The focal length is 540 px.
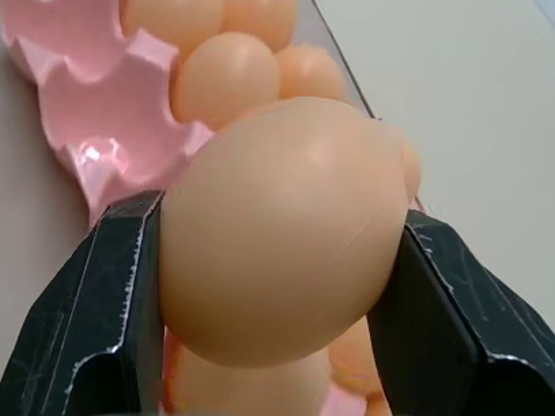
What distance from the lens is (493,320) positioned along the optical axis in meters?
0.067

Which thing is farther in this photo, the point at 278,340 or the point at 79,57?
the point at 79,57

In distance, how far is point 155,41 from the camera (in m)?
0.195

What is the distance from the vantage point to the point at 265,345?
79 millimetres

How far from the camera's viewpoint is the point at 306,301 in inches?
3.01

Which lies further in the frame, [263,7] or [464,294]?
[263,7]

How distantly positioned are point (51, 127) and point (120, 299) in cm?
12.6

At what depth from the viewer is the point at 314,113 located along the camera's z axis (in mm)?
85

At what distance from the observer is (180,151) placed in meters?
0.183

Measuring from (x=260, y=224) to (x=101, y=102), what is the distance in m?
0.135

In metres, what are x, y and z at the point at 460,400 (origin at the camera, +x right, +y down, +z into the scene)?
(0.021, 0.023, 0.067)

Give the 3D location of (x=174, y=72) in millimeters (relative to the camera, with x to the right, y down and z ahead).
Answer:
(-39, -52, 200)

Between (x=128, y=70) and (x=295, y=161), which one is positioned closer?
(x=295, y=161)

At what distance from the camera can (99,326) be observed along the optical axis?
0.061 metres

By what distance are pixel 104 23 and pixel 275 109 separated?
0.147 meters

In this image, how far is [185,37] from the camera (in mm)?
209

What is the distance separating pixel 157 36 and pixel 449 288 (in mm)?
170

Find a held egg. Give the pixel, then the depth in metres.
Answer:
[278,229], 0.075 metres
